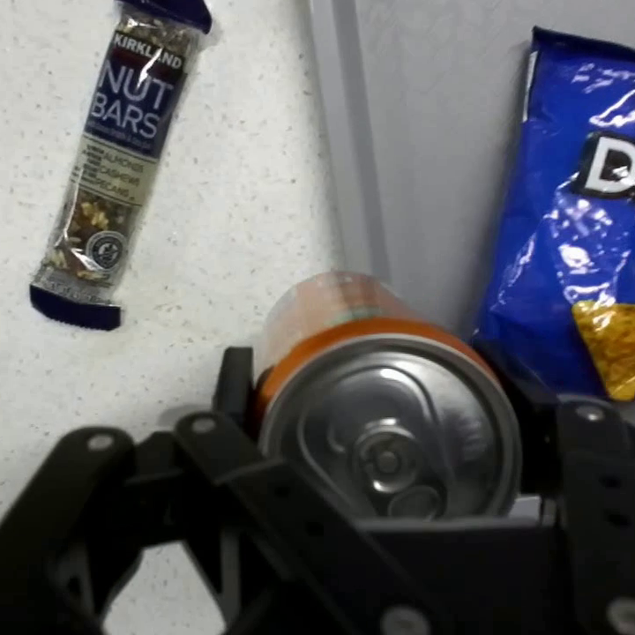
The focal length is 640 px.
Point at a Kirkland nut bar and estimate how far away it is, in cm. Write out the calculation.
Pixel: (121, 167)
Opposite edges: (79, 145), (158, 169)
Size in the image = √((158 - 79)² + (169 - 145)²) = 83 px
Actual size ≈ 3.6 cm
Distance from the camera = focal length × actual size / size in the image = 640 × 3.6 / 83 = 27.8 cm
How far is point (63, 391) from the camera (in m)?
0.32
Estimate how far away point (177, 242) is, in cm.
30.4
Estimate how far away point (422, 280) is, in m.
0.29
